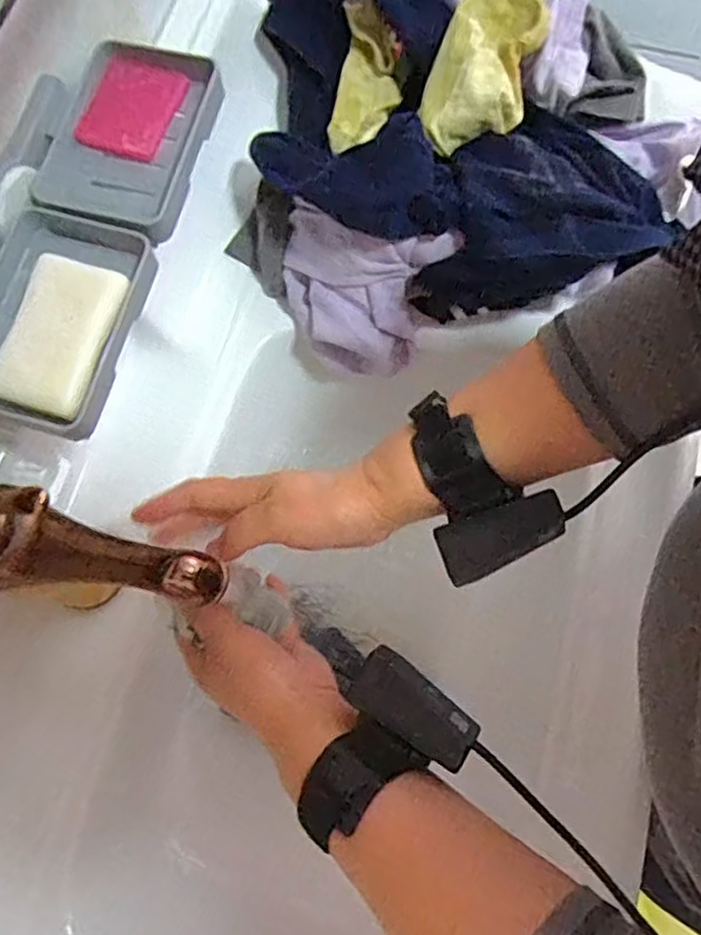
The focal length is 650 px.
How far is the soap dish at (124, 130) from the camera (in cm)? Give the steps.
Endpoints: (163, 50), (98, 221)
Actual span: about 11.8 cm
Span in pixels = sqrt((163 - 98)^2 + (221 - 50)^2) = 183 px
Distance from the camera = focal length * actual span / span in pixels = 650 * 11.8 / 183 = 41.9 cm
